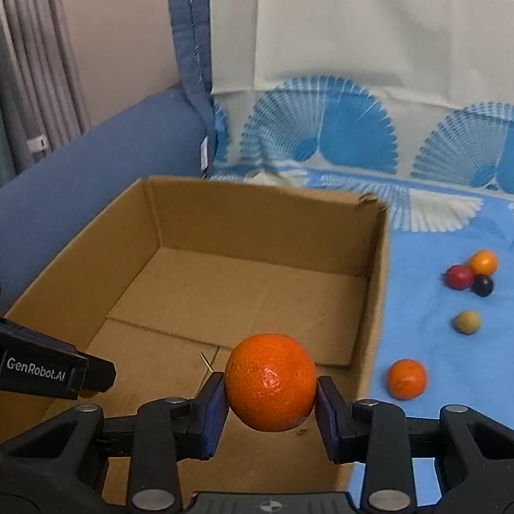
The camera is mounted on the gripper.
the large orange mandarin depth estimate: 5.0 in
the large orange mandarin real width: 1.3 in
